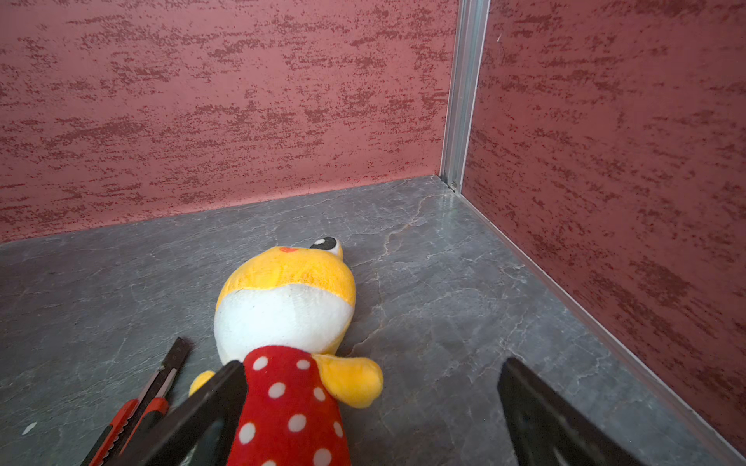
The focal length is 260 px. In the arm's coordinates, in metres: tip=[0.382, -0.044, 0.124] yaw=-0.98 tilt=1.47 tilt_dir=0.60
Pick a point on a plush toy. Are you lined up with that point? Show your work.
Plush toy: pixel (286, 299)
Where the gripper would land, going straight down: below the picture
Error right in the picture ≈ -0.054 m
Error up in the picture ≈ 0.068 m
Picture right, in the arm's axes = (cos(yaw), sin(yaw)) = (cos(-0.98), sin(-0.98)) = (0.557, -0.830)
Picture up, in the arm's axes = (-sin(yaw), cos(yaw)) = (0.830, 0.557)
Move = error right × picture right + error up × picture up = -0.054 × (0.557, -0.830) + 0.068 × (0.830, 0.557) = (0.026, 0.083) m
Goal = tip + move = (0.382, -0.044) + (0.026, 0.083) = (0.408, 0.039) m
Length of the move = √(0.026² + 0.083²) = 0.087 m
Lined up (within 0.02 m)? 0.087 ≥ 0.02, so no
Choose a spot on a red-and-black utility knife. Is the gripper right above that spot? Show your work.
Red-and-black utility knife: pixel (112, 440)
Where the gripper would land, going straight down: below the picture
Error right in the picture ≈ -0.175 m
Error up in the picture ≈ 0.022 m
Picture right, in the arm's axes = (cos(yaw), sin(yaw)) = (cos(-0.98), sin(-0.98)) = (0.557, -0.830)
Picture up, in the arm's axes = (-sin(yaw), cos(yaw)) = (0.830, 0.557)
Move = error right × picture right + error up × picture up = -0.175 × (0.557, -0.830) + 0.022 × (0.830, 0.557) = (-0.079, 0.158) m
Goal = tip + move = (0.382, -0.044) + (-0.079, 0.158) = (0.303, 0.114) m
Length of the move = √((-0.079)² + 0.158²) = 0.177 m
Lined up (within 0.02 m)? 0.177 ≥ 0.02, so no
